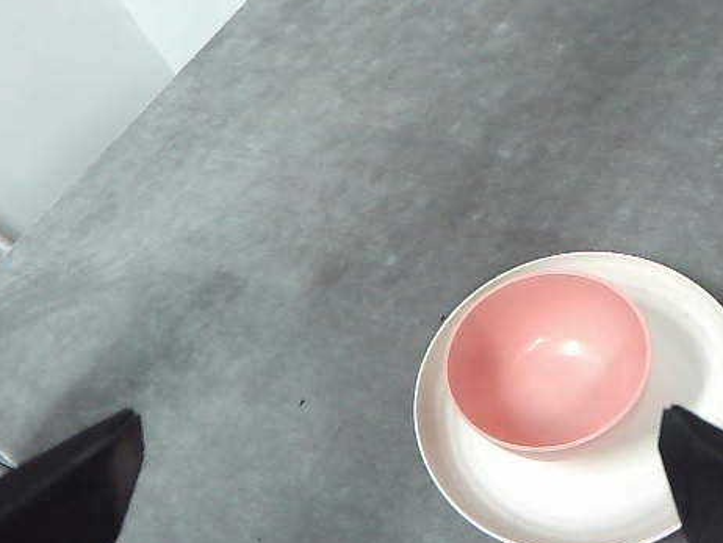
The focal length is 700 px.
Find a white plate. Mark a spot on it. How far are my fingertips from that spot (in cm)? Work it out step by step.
Where the fingertips would meet: at (406, 430), depth ≈ 12.3 cm
White plate: at (595, 498), depth ≈ 40.7 cm
Forward = object depth - fingertip depth = 40.7 - 12.3 = 28.4 cm
Right of the fingertips ≈ 11.1 cm
Down from the fingertips ≈ 10.7 cm
Distance = √(forward² + right² + down²) = √(28.4² + 11.1² + 10.7²) = 32.3 cm
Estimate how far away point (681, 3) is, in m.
0.636
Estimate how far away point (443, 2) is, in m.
0.791
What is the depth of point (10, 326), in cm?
73.1
